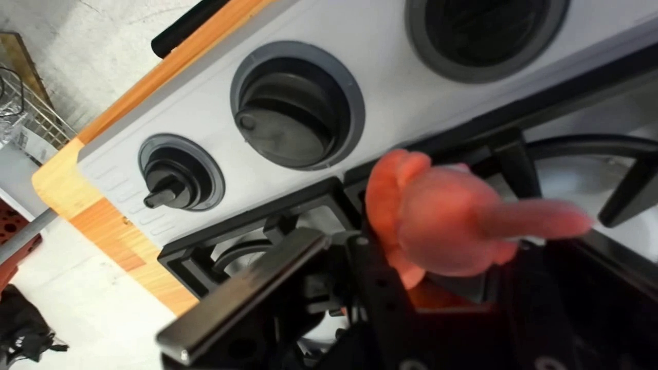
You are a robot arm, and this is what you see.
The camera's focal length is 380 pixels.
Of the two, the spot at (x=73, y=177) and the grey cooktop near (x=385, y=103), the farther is the spot at (x=73, y=177).
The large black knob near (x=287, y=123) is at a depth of 14.4 cm.
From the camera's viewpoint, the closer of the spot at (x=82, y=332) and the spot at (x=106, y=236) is the spot at (x=106, y=236).
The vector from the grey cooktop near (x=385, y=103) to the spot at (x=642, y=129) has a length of 8.8 cm.
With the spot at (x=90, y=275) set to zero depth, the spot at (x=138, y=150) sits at -117.3 cm.
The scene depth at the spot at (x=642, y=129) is 12.9 cm.
